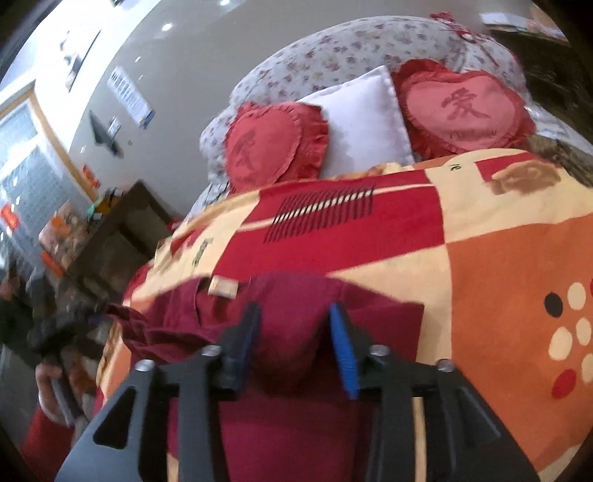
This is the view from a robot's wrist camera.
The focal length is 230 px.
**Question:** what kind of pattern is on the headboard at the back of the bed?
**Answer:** it has a small floral print on a pale background.

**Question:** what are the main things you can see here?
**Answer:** a bed, pillows, a patterned blanket, a dark red garment, gripper jaws

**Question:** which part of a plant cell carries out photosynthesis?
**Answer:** the chloroplast

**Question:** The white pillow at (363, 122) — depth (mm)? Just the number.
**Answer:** 510

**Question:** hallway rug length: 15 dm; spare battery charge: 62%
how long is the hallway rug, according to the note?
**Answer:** 15 dm

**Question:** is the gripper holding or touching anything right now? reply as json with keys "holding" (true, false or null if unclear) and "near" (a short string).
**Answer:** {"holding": null, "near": "dark red garment"}

